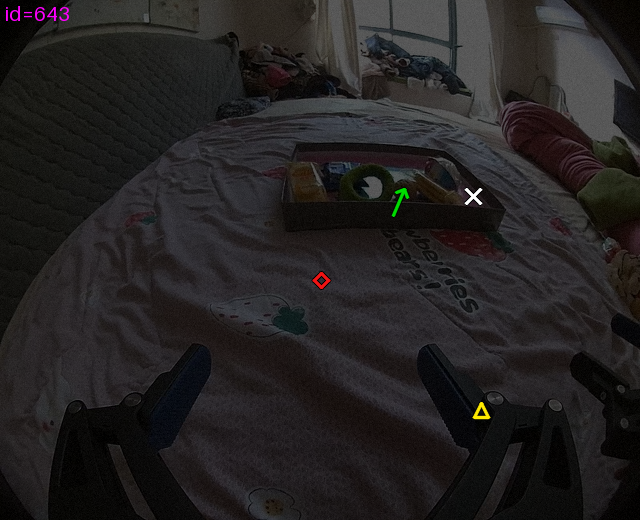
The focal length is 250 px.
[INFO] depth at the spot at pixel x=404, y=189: 29.7 centimetres
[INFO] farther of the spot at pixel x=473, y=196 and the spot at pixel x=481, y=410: The spot at pixel x=473, y=196
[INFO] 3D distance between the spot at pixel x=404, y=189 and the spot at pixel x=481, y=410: 29.2 centimetres
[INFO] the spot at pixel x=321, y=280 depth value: 21.7 centimetres
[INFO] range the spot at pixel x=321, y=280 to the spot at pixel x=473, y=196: 31.0 centimetres
